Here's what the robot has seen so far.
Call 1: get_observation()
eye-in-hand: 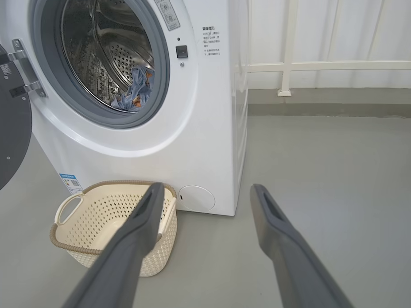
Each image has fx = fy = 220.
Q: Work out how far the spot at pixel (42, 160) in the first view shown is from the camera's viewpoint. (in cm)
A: 98.5
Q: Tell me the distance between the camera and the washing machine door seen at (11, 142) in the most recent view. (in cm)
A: 47.0
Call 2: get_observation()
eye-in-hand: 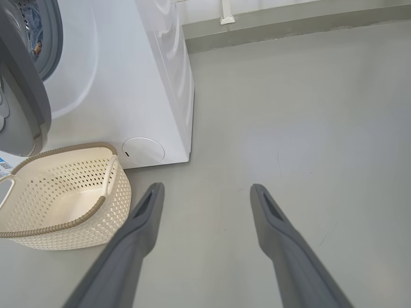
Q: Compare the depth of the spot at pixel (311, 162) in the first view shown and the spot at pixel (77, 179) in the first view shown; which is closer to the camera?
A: spot at pixel (77, 179) in the first view shown
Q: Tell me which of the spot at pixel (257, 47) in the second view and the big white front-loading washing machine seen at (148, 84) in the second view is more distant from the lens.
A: spot at pixel (257, 47) in the second view
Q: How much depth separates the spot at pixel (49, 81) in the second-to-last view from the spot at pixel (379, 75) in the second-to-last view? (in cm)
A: 62.5
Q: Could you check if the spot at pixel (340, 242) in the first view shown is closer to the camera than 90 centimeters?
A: yes
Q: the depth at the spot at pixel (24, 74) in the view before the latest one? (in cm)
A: 47.4
